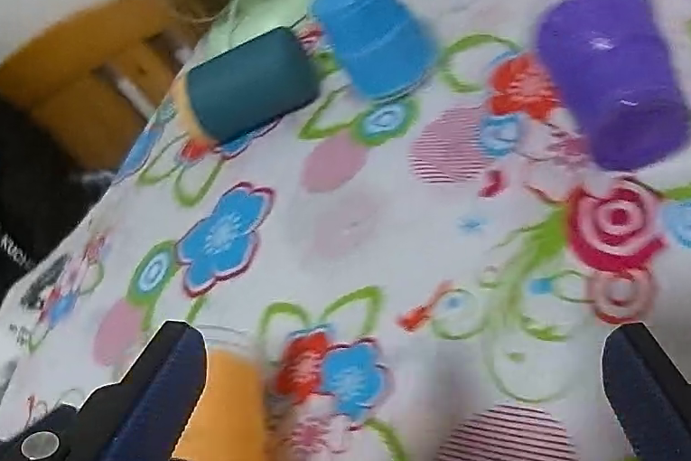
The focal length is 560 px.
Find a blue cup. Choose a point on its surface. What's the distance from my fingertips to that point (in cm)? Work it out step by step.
Where the fingertips would meet: pixel (407, 332), depth ≈ 12.9 cm
Blue cup: pixel (385, 51), depth ≈ 36.0 cm
Ahead = object depth − fingertip depth = 36.0 − 12.9 = 23.1 cm
Right of the fingertips ≈ -1.3 cm
Down from the fingertips ≈ -12.0 cm
Distance = √(ahead² + right² + down²) = √(23.1² + (-1.3)² + (-12.0)²) = 26.1 cm
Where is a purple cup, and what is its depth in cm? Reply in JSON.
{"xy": [600, 47], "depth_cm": 24.0}
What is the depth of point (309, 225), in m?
0.339
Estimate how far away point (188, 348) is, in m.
0.103
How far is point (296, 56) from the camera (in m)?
0.420
